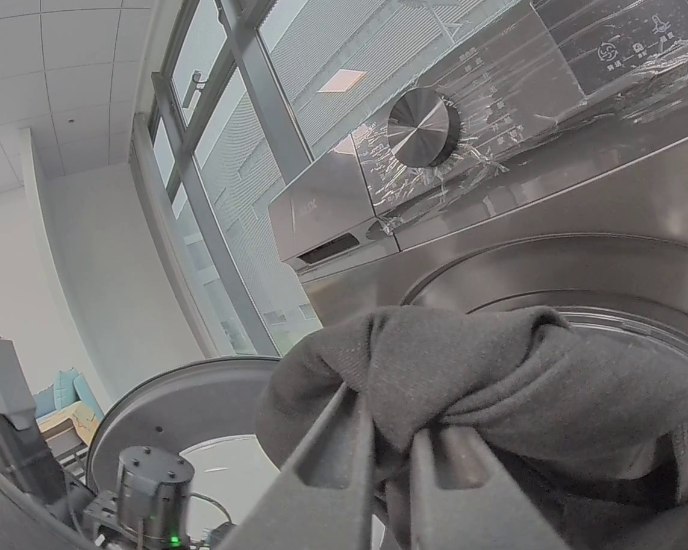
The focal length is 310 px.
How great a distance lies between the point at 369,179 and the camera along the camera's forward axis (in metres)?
0.271

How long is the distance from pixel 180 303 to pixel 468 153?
377.6cm

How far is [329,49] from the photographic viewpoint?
112.9cm

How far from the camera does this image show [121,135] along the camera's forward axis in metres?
3.073

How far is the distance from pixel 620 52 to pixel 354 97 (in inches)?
47.92

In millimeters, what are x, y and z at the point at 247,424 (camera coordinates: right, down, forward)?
(-109, 169, 343)

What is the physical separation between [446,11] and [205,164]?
232.2 centimetres

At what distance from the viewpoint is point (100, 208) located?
10.697 ft

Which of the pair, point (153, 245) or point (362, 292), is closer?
point (362, 292)

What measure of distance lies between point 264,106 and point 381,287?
1406 mm

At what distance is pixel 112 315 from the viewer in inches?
124.39

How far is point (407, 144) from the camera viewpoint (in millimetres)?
214

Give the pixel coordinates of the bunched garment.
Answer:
[529, 391]

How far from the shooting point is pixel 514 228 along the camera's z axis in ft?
0.652

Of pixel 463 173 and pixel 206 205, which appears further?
pixel 206 205

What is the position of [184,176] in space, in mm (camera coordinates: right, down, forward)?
(-1442, -810, 2571)

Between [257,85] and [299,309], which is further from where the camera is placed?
[299,309]

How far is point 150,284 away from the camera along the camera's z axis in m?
3.415
